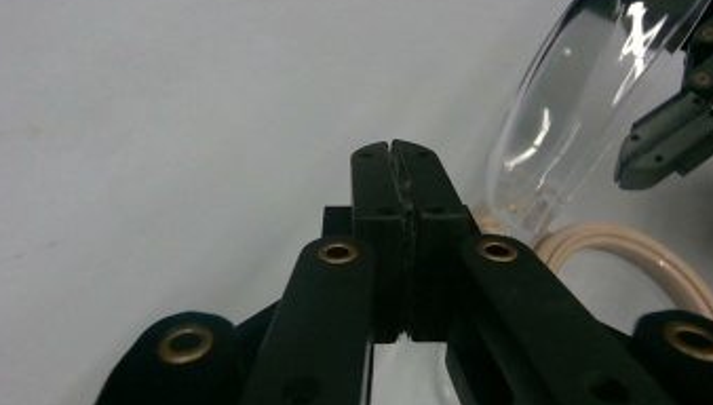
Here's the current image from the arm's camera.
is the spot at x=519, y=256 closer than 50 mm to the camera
Nope
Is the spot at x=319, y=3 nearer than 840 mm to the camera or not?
Yep
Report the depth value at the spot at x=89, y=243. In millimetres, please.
220 mm
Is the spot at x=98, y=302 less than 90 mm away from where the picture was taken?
Nope
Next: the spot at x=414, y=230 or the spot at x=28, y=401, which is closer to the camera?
The spot at x=414, y=230
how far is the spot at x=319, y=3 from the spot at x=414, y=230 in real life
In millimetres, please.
318 mm
